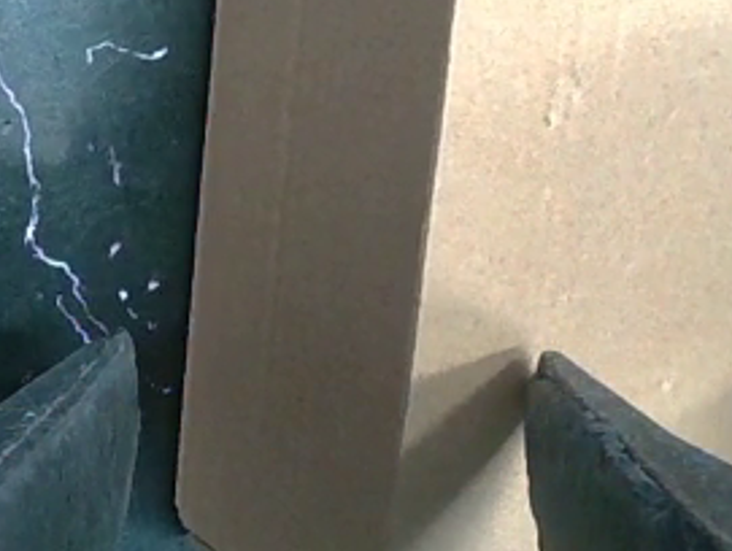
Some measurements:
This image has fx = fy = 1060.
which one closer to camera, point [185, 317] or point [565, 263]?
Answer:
point [565, 263]
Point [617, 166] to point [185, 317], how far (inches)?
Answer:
~2.8 inches
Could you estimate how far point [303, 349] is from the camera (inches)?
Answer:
~5.8 inches
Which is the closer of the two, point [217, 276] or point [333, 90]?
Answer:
point [333, 90]
